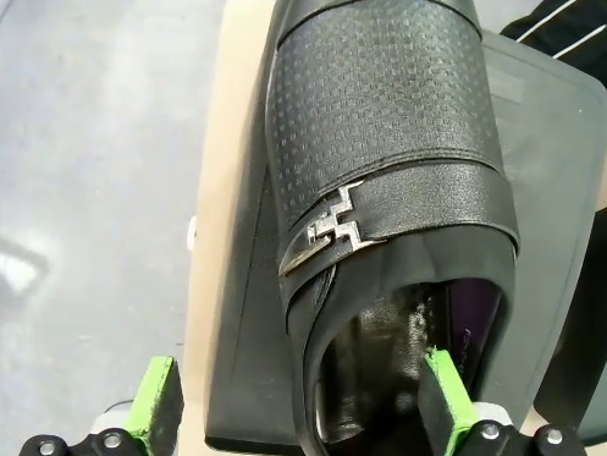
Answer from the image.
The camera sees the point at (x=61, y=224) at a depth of 109 cm.
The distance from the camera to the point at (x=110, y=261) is 110 cm.
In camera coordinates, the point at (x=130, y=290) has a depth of 111 cm.
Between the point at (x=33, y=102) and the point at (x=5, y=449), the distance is 107 cm.
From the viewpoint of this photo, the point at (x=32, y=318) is 106 cm away.
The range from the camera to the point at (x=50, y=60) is 110 cm.
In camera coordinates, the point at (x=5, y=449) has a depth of 102 cm.
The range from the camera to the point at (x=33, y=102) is 109 cm.
